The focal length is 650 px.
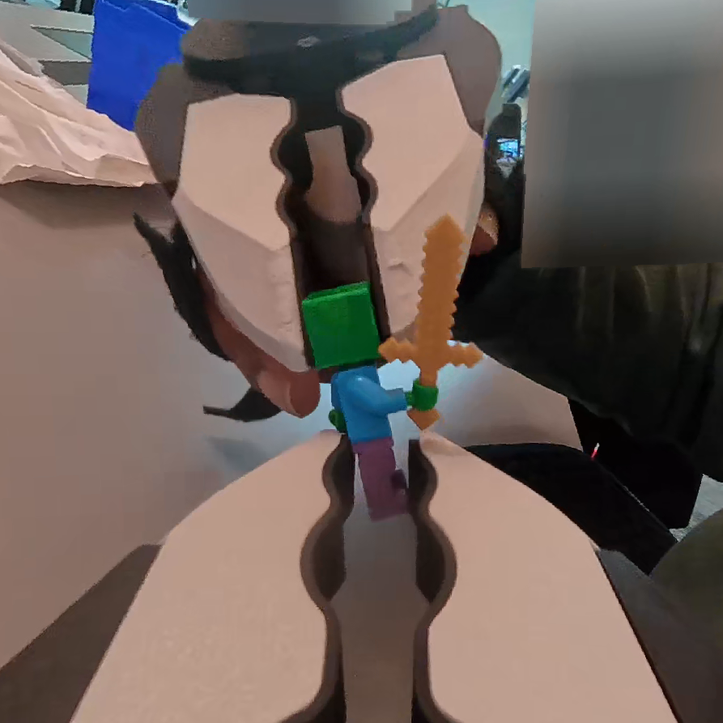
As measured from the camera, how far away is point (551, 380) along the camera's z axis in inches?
13.87

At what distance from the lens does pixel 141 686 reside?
6.8 cm

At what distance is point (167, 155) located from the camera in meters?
0.164

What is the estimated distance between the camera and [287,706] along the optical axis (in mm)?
65

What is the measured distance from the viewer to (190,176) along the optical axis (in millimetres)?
154

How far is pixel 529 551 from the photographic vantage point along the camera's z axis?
9.0 centimetres

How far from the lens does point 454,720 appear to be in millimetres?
63

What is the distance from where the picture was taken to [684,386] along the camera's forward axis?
0.357 m

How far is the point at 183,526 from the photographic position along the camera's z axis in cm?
9.6
